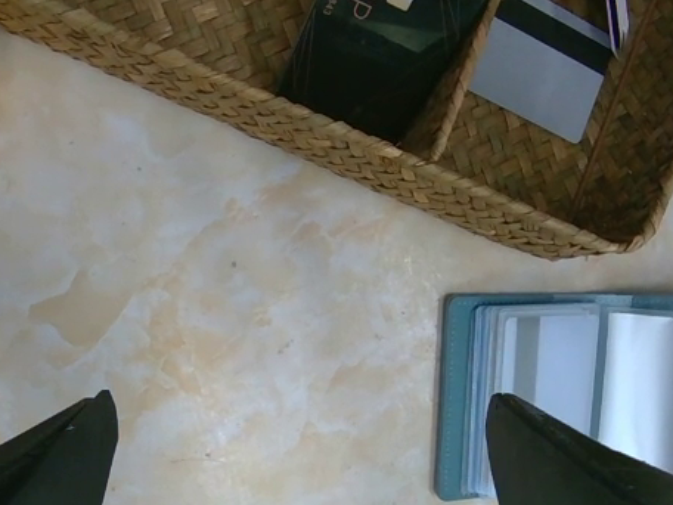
Question: Advance the TCP 9cm along its approach direction: would it remain short of the woven tray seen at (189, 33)?
Answer: yes

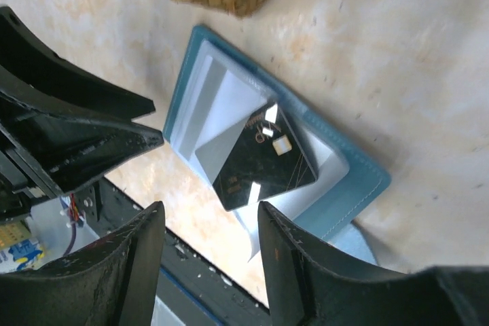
Question: Advance the TCP 5.7cm along its approach direction: would it remain short of the black VIP card?
Answer: no

